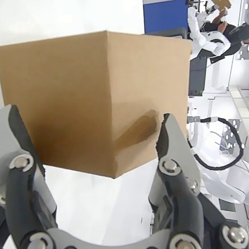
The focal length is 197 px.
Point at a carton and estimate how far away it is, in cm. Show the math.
Location: (86, 96)
Edges: (90, 33), (111, 178)
Span in the image = √((111 − 90)² + (178 − 33)²) = 147 px
Physical span ≈ 7.9 cm
Distance = focal length × physical span / span in the image = 197 × 7.9 / 147 = 10.6 cm
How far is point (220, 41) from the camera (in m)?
2.163
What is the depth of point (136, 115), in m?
0.115
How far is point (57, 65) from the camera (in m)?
0.105
